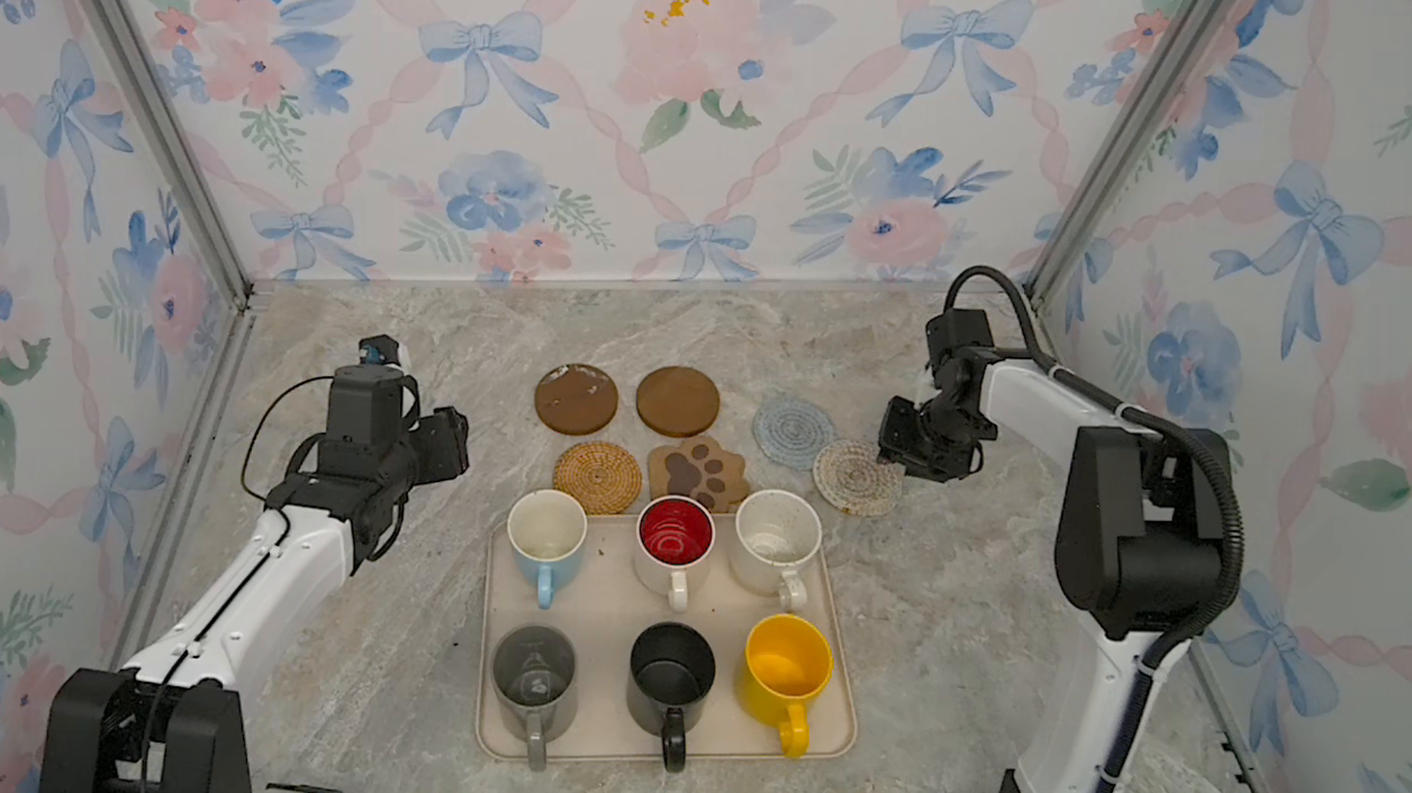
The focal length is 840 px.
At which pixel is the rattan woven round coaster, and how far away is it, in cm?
(604, 477), 102.2 cm
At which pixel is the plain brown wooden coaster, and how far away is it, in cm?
(675, 400), 110.5 cm
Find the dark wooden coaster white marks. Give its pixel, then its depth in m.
(575, 399), 1.101 m
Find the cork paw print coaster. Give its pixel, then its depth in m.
(703, 468), 1.033 m
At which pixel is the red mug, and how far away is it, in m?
(676, 537), 0.946 m
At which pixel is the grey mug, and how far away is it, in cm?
(535, 673), 84.2 cm
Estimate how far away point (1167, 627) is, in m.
0.574
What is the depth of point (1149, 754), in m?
0.831
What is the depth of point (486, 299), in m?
1.218
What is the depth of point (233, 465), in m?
1.042
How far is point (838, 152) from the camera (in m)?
1.101
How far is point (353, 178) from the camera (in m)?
1.124
